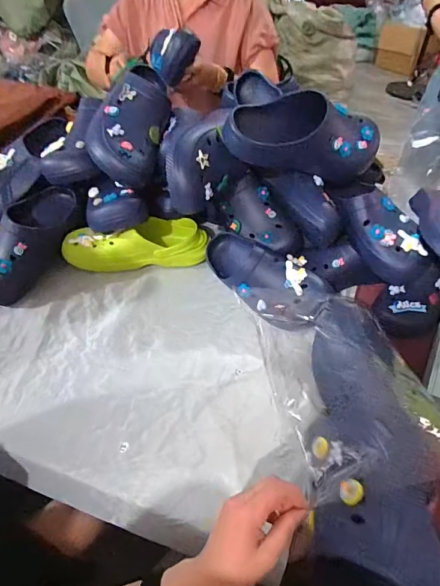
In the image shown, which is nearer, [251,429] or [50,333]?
[251,429]

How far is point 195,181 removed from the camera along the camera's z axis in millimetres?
672

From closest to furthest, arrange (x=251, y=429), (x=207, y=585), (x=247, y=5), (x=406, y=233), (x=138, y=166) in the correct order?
(x=207, y=585), (x=251, y=429), (x=406, y=233), (x=138, y=166), (x=247, y=5)

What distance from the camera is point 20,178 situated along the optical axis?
0.79 meters

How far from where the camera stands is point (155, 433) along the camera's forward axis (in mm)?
539

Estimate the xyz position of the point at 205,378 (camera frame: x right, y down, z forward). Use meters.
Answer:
(-0.023, 0.142, 0.607)

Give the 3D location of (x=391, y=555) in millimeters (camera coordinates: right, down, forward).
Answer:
(161, 247, 321)

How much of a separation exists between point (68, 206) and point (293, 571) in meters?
0.76

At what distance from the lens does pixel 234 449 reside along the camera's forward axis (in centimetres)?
51.9

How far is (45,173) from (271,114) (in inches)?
17.40

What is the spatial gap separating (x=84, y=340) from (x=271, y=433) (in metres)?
0.36

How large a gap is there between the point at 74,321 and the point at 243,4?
3.279 feet

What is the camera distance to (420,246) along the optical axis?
615 millimetres

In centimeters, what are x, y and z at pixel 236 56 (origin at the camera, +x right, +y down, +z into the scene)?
(5.4, -68.1, 116.9)

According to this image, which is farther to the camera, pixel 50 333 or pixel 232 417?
pixel 50 333

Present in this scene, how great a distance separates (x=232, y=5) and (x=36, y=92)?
0.65m

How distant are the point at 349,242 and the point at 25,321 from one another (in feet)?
2.03

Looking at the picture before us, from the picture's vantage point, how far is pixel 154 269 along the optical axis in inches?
31.81

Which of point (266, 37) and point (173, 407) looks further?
point (266, 37)

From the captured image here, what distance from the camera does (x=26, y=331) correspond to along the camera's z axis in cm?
69.1

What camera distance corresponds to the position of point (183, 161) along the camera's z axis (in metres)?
0.66

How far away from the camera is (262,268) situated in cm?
64.2

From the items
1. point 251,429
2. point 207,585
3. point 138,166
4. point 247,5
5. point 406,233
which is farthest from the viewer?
point 247,5
